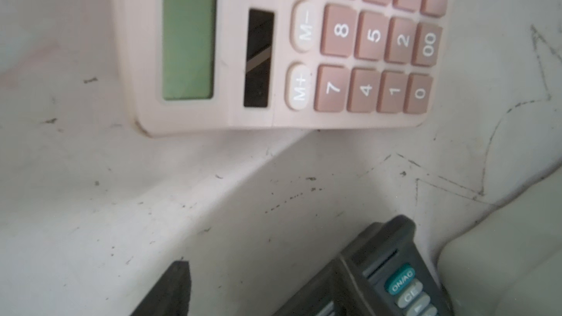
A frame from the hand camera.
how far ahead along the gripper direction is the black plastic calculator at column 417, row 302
about 20mm

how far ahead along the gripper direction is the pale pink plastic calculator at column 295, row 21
about 39mm

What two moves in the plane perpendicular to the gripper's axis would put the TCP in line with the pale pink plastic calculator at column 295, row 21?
right 13mm / up 77mm

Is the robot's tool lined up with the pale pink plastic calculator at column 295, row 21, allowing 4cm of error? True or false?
false

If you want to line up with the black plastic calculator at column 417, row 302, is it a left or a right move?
right

